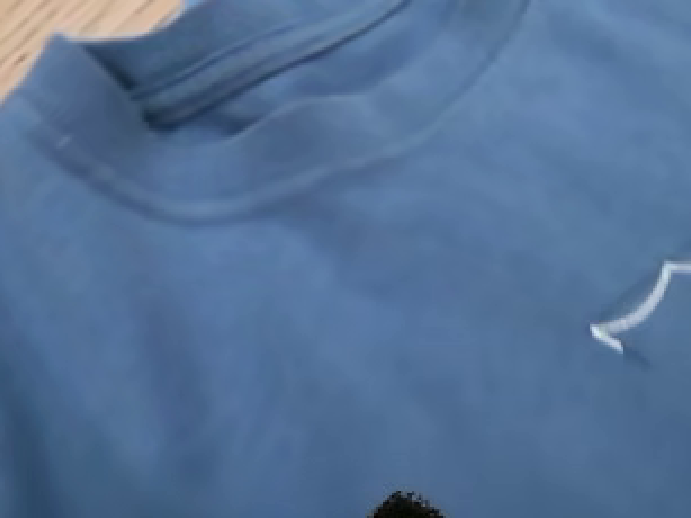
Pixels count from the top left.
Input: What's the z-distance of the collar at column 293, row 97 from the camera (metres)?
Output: 0.189
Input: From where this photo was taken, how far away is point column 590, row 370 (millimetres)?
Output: 165
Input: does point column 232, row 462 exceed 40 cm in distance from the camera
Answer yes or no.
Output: no
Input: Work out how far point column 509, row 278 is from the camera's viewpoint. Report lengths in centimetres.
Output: 17.2
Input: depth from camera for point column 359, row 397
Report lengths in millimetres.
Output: 161
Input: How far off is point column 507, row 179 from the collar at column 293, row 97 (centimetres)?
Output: 5.4
